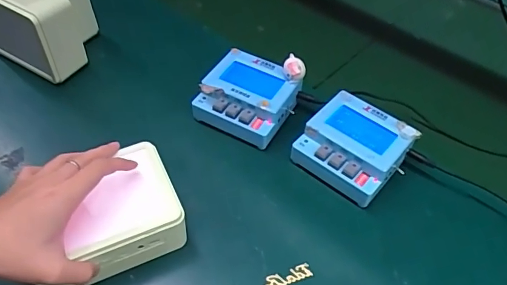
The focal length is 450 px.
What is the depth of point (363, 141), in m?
0.47
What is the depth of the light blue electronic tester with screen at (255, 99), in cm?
53.8
